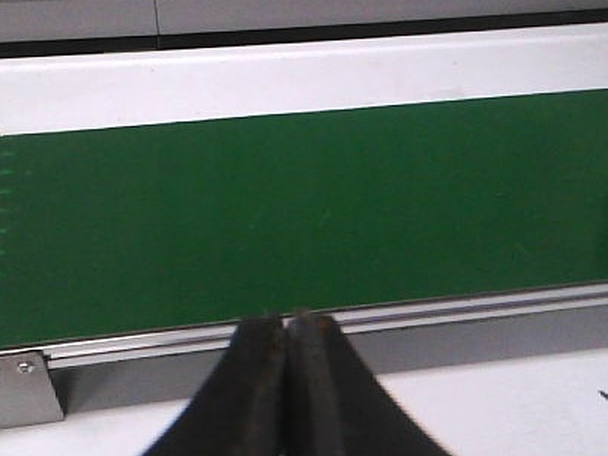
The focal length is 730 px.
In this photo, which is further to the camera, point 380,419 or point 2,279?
point 2,279

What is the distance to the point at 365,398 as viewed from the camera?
0.296ft

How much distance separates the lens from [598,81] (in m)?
0.599

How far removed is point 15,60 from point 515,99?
0.383m

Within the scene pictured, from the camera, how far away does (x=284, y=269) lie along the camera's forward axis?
1.246 feet

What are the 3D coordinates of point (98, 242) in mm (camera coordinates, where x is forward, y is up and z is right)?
(385, -7, -108)

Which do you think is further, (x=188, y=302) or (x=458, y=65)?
(x=458, y=65)

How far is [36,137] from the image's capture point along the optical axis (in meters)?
0.431

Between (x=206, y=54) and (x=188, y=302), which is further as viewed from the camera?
(x=206, y=54)

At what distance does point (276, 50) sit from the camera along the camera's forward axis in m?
0.605

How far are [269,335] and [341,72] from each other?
503 mm

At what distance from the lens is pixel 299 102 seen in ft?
1.857

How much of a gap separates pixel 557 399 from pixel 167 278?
0.226m

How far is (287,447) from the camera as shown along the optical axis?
0.349ft

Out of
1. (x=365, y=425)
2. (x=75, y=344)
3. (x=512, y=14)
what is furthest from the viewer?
(x=512, y=14)

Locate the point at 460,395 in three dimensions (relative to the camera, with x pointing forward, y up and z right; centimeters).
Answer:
(41.8, -9.3, 8.7)

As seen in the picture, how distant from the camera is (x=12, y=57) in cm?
58.4

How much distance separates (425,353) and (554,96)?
187mm

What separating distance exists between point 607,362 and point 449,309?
123mm

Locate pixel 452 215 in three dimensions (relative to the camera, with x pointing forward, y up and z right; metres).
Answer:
(0.409, 0.007, 0.082)

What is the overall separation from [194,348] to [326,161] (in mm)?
137

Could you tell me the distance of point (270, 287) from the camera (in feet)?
1.220

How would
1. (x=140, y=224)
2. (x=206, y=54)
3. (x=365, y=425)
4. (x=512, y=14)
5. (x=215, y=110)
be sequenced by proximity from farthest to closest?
(x=512, y=14)
(x=206, y=54)
(x=215, y=110)
(x=140, y=224)
(x=365, y=425)
